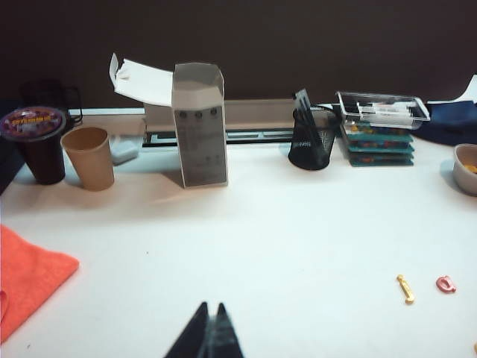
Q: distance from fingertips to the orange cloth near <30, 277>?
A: 17.4 in
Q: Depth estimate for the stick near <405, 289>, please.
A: 18.1 in
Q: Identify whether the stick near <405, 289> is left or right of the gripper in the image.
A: right
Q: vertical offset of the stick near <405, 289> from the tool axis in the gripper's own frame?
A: 10.8 in down
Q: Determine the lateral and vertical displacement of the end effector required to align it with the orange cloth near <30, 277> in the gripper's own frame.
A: 10.6 in to the left / 9.5 in down
